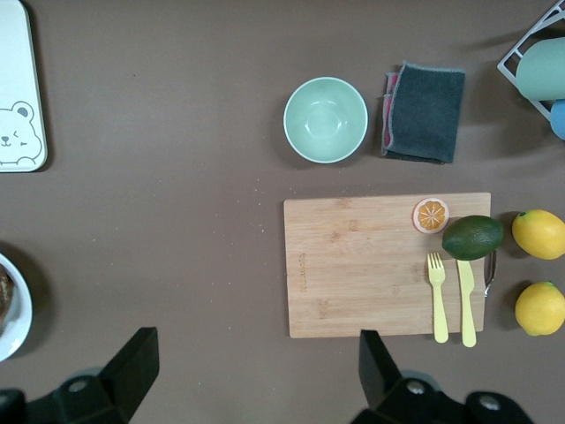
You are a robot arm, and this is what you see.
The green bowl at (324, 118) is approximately one hundred twenty millimetres in width.
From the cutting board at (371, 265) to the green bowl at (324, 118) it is two hundred forty-seven millimetres.
